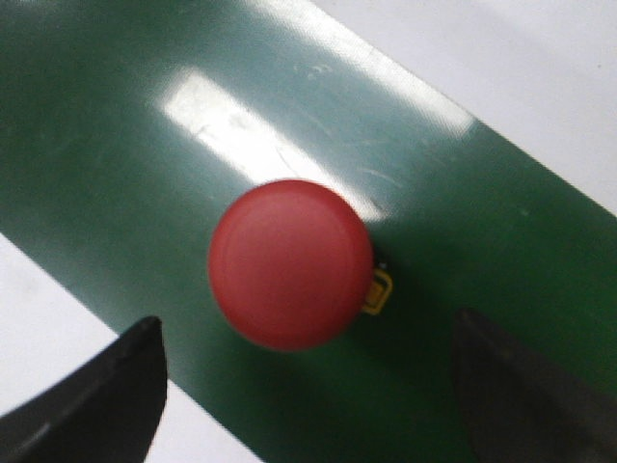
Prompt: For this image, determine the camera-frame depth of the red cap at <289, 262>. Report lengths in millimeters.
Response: 111

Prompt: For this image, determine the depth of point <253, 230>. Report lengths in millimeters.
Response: 113

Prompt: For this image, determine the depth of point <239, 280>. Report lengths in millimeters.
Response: 113

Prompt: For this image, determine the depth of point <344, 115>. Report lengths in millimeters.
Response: 182

